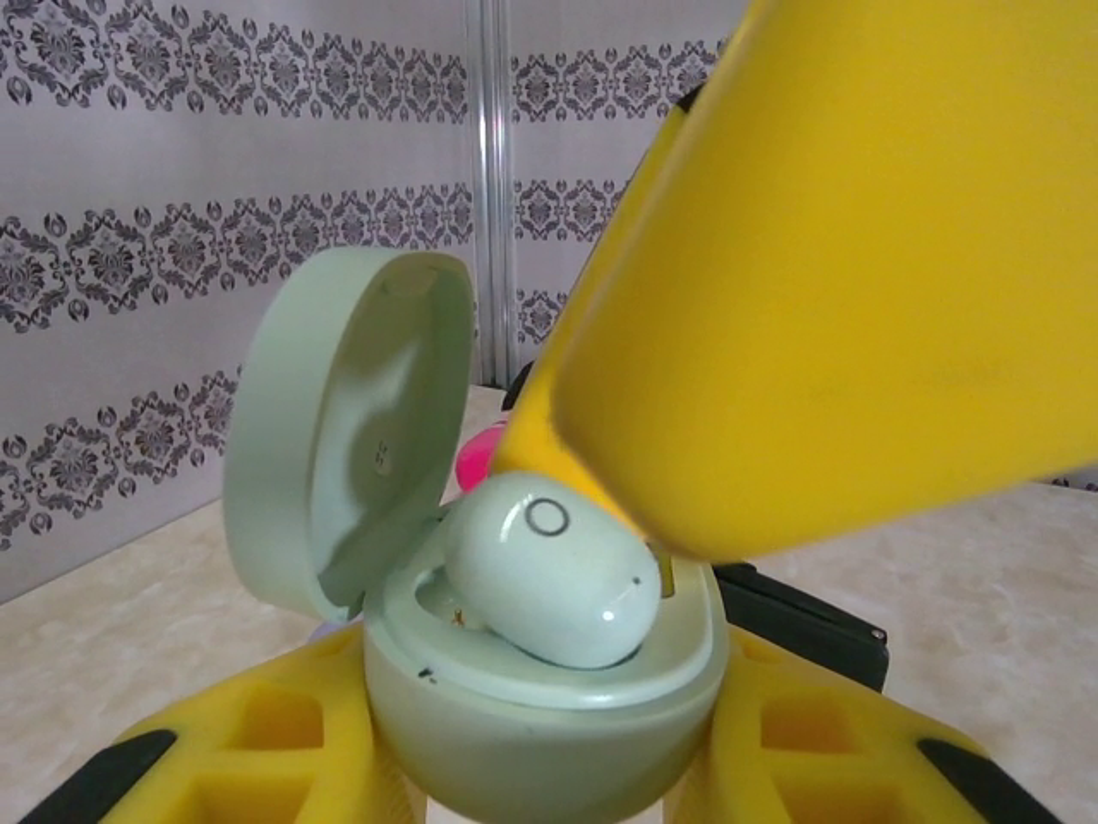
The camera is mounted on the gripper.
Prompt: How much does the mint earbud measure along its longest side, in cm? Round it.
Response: 2 cm

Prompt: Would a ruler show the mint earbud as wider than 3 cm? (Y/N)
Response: N

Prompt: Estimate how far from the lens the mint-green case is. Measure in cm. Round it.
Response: 6 cm

